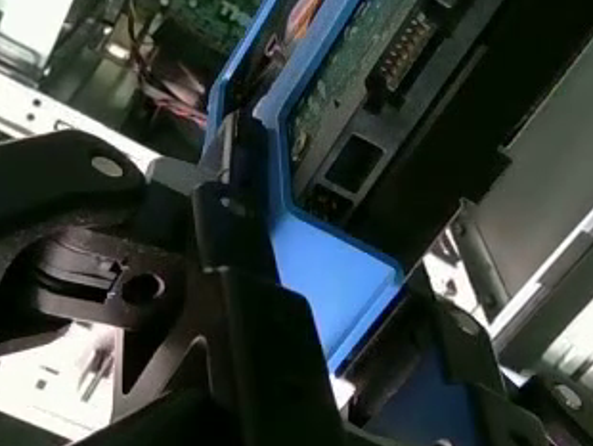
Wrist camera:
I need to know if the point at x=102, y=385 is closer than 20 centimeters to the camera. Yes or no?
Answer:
no
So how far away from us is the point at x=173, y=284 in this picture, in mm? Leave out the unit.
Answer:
111
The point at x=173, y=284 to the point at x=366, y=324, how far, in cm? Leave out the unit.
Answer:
4.2
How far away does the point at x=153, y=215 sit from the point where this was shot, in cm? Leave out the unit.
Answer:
11.6
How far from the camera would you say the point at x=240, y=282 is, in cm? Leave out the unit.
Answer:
9.6
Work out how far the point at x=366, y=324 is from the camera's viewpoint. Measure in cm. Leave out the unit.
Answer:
13.8
